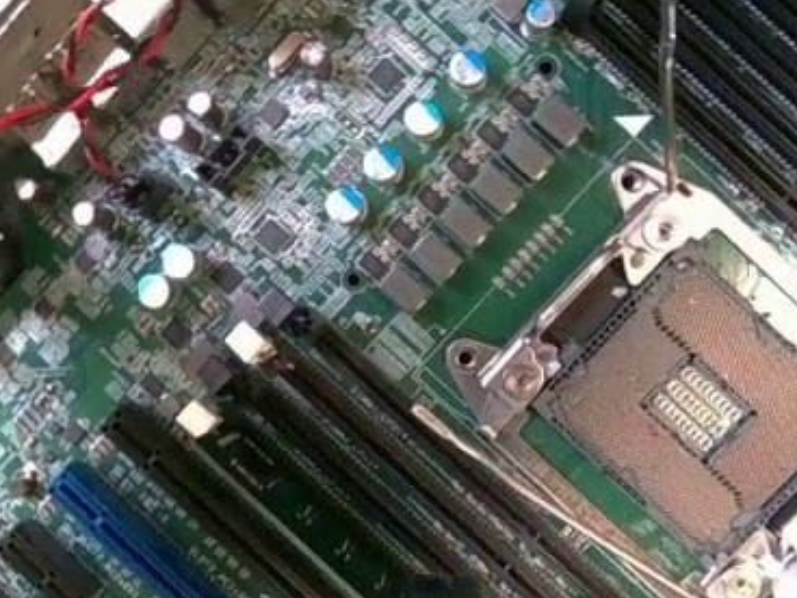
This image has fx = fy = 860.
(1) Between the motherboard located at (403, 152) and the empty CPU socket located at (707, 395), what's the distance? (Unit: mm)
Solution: approx 90 mm
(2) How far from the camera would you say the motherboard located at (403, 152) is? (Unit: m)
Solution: I'd say 0.20 m.
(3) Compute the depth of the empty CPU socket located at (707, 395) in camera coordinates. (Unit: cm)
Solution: That's 20 cm.
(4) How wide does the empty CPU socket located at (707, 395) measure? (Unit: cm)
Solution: 6 cm
